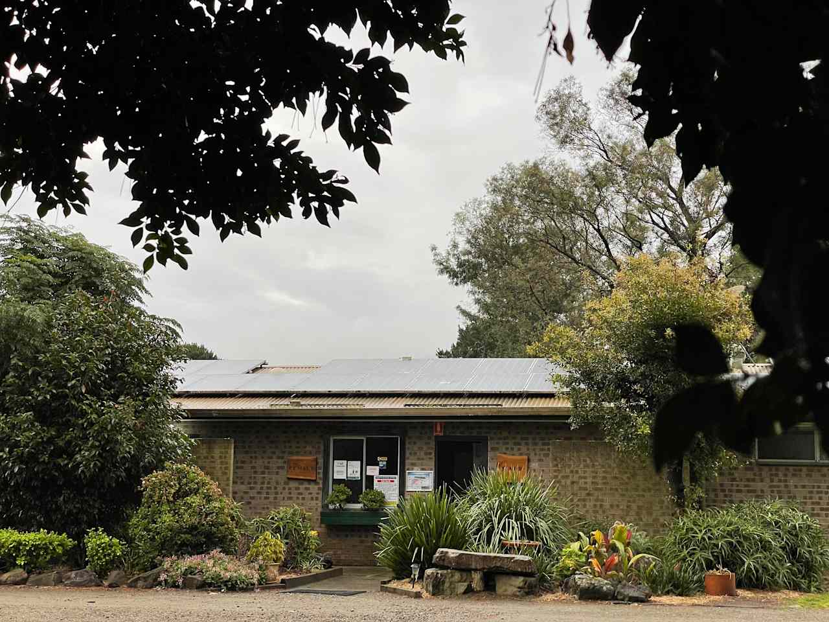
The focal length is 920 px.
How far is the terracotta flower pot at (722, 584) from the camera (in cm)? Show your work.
Edge pixels: (704, 583), (735, 583)
Real size ≈ 37.6 cm
Size in the image = 735 − 704 = 31 px
Distance = focal length × real size ÷ size in the image = 920 × 37.6 ÷ 31 = 1115.9 cm
